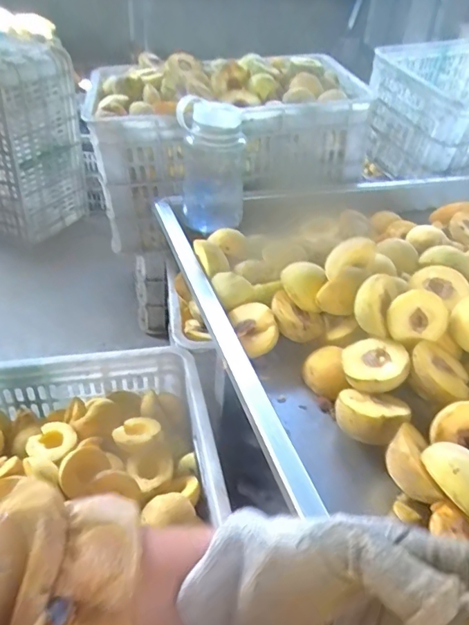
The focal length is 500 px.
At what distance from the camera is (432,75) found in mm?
1528

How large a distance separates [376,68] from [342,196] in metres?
0.732

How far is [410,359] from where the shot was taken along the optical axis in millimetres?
483

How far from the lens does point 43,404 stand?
0.773 meters

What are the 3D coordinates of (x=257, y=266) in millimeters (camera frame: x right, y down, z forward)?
(29, -59, 632)

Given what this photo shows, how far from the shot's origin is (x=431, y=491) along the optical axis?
0.392 m

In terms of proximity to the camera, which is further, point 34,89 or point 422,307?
point 34,89

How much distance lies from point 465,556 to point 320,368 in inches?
11.36

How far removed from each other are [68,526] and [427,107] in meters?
1.325

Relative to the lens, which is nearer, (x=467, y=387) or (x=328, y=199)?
(x=467, y=387)

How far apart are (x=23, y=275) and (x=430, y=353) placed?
1.152 metres

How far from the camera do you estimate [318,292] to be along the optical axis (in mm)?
556

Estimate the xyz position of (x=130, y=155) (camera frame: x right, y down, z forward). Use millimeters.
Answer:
(-182, -274, 868)

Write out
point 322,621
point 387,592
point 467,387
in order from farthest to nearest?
point 467,387
point 322,621
point 387,592

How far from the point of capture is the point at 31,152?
1.414m

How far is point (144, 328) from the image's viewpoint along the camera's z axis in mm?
1237

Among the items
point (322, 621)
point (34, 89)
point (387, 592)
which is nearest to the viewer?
point (387, 592)

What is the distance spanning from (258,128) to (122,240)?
338mm

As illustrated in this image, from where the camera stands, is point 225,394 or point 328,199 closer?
point 225,394

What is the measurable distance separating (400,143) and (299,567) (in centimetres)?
134.3

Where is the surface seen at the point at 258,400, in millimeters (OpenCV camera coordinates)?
(23, 86, 486)

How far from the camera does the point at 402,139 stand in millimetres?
1361

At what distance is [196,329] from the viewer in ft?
2.735
